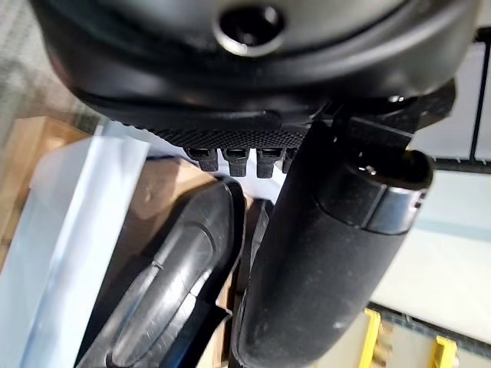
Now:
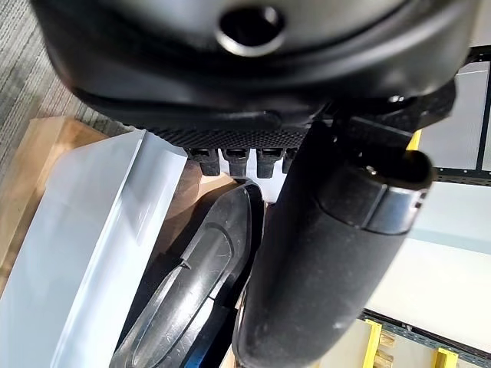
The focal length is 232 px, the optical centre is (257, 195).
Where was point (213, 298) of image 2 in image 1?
[195, 295]
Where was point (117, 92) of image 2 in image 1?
on the gripper
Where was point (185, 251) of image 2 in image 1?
[159, 249]
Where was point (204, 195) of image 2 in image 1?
[183, 193]
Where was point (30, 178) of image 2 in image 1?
[15, 179]
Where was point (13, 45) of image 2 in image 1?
out of view
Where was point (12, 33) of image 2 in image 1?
out of view
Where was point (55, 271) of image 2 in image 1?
[26, 274]
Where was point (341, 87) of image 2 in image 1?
on the gripper
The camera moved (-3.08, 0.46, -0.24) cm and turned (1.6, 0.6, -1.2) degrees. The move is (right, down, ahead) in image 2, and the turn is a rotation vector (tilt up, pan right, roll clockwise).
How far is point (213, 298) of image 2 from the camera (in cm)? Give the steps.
Same point in image 1: (195, 295)
Lens distortion: small
With the camera's turn undone = (195, 295) rotated by (-1.6, -0.6, 1.2) degrees = (189, 302)
Shift in x = 189 − 213 = -24 px
Pixels from centre = 189 − 257 = -68 px
Depth = (focal length × move right − pixels from centre × move ahead) ÷ shift = (232 × (-3.08) − (-68) × (-0.24)) ÷ (-24) = (-714.56 − 16.32) ÷ (-24) = -730.88 ÷ (-24) = 30.5 cm
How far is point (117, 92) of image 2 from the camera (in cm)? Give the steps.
Same point in image 1: it moves with the camera, so can't triangulate
Estimated depth ≈ 5.4 cm
